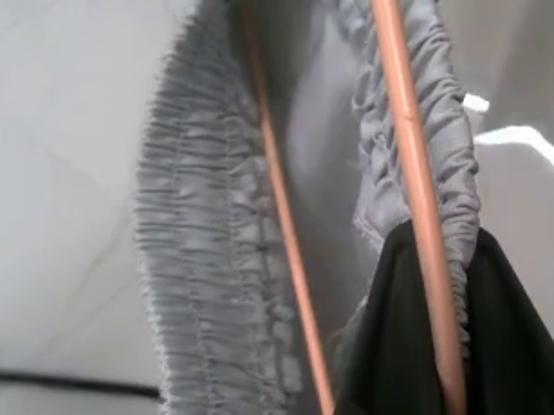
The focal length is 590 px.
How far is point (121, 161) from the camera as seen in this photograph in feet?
4.607

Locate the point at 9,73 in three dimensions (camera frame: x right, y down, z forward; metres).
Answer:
(-0.627, -0.318, 1.567)

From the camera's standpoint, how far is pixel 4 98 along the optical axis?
152.1cm

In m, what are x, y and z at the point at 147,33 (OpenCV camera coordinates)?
(-0.324, -0.448, 1.637)

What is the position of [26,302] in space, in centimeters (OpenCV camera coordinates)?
(-47.7, 18.7, 122.5)

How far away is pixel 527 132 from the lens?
133.4 cm

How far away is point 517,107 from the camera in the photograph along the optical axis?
1.301 m

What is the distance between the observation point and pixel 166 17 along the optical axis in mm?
1658

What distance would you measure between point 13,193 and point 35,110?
9.24 inches

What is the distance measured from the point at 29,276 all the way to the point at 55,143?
0.339 m

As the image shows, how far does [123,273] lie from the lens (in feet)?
4.102

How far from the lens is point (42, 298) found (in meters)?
1.229

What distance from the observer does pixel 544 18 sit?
1116 mm

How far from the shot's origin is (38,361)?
115.4 centimetres
